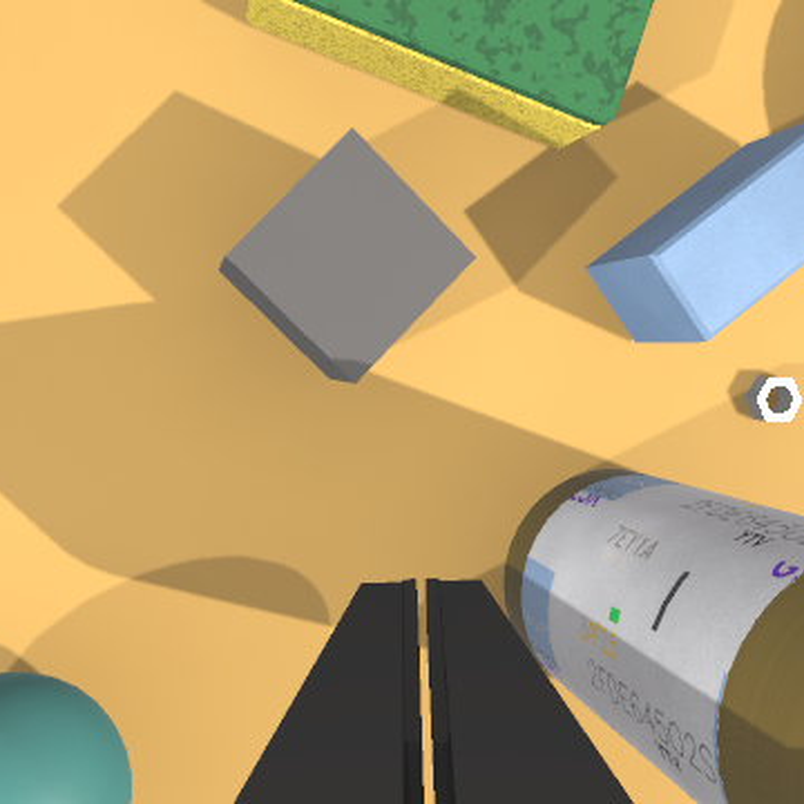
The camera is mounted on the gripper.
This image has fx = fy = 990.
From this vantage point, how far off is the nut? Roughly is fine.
29 cm
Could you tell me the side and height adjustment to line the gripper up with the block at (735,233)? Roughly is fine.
8 cm right, 1 cm up
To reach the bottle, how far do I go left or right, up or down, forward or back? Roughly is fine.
6 cm right, 2 cm down, 2 cm forward
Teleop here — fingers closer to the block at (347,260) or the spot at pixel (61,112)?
the block at (347,260)
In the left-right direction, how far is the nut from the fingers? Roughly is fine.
11 cm right
